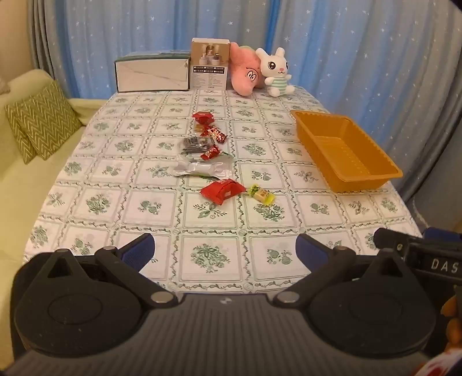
Report the depth value at the red snack packet at [219, 191]. Answer in a sentence.
Answer: The depth at the red snack packet at [219, 191] is 360 millimeters.
how long is the red snack packet at [219, 191]
Answer in a sentence.
Answer: Physically, the red snack packet at [219, 191] is about 59 millimeters in length.
From this photo, how wide is the red snack packet at [219, 191]? Answer in a sentence.
Answer: To fit around the red snack packet at [219, 191], the fingers should spread 34 millimeters.
